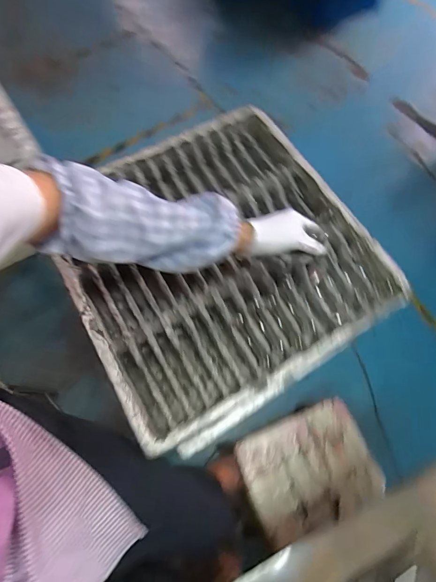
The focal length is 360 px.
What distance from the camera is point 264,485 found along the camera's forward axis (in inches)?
30.02

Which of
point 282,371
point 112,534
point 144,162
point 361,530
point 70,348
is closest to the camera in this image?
point 361,530

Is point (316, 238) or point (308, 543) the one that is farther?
point (316, 238)

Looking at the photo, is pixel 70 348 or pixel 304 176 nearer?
pixel 304 176

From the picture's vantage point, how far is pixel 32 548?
433mm

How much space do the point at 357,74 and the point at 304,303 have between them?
74.76 inches

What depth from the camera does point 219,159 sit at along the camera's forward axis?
822mm

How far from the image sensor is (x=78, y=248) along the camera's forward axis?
0.44 m

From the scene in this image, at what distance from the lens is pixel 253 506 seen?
2.489 ft

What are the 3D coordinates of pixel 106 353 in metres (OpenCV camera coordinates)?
(-0.185, 0.103, 0.600)

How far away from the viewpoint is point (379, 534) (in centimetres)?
39.2

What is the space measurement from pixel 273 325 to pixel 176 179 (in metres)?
0.40

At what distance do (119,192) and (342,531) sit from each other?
1.544ft

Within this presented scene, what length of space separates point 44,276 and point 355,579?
3.964 ft

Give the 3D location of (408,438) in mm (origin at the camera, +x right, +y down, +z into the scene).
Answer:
(646, 499, 1223)

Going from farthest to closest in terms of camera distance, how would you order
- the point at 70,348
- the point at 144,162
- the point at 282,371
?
1. the point at 70,348
2. the point at 144,162
3. the point at 282,371

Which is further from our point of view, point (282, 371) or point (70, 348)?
point (70, 348)

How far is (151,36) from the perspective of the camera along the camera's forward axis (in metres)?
1.97

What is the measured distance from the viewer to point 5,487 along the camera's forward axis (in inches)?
16.92

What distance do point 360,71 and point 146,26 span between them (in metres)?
1.20

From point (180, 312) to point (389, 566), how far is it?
434 millimetres

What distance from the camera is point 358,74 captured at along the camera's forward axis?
200.5cm

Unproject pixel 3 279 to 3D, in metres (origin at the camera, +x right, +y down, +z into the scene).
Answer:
(-0.743, -0.040, 1.248)
